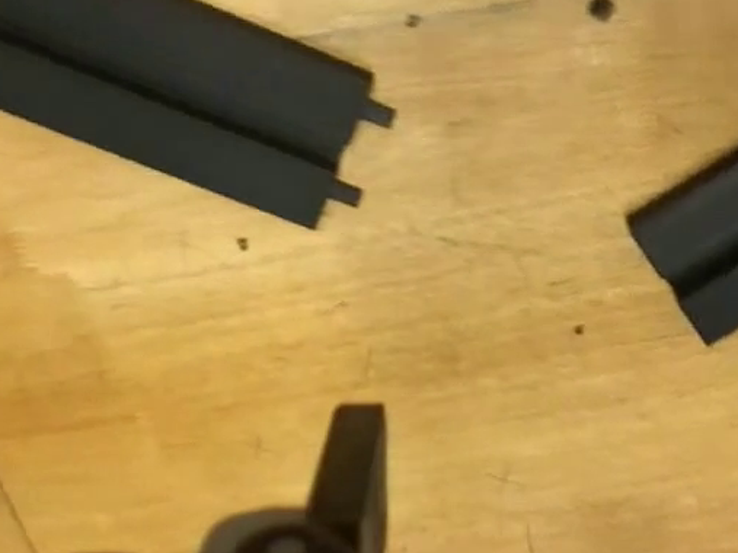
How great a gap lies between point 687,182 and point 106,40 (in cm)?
22.3

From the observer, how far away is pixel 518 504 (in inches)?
19.50

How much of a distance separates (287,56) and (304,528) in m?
0.294

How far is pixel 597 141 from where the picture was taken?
40.9 cm

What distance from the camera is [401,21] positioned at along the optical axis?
15.44 inches

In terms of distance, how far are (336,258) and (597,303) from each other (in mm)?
110

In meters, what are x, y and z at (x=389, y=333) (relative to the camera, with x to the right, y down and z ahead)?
(0.009, 0.025, 0.455)

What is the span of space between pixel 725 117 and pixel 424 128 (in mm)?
116

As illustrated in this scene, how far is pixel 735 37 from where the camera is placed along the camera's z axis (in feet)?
1.267

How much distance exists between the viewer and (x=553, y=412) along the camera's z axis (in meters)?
0.470

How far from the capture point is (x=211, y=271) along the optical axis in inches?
17.59

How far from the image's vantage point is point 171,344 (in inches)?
18.28

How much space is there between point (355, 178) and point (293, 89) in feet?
0.151

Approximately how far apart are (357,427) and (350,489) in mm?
17

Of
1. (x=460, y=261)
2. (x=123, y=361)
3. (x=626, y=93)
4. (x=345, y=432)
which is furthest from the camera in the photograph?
(x=123, y=361)

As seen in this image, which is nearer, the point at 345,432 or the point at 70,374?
the point at 345,432

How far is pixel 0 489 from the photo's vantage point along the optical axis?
50.9 centimetres

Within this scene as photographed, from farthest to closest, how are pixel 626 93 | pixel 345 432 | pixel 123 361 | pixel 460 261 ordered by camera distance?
pixel 123 361, pixel 460 261, pixel 626 93, pixel 345 432

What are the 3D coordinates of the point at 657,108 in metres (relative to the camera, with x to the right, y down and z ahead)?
(0.110, -0.065, 0.401)

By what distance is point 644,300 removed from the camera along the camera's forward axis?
440 millimetres

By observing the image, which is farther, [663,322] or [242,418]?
[242,418]

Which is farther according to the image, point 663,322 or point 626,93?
point 663,322

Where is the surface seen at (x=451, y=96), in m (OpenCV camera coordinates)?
(0.032, -0.068, 0.404)
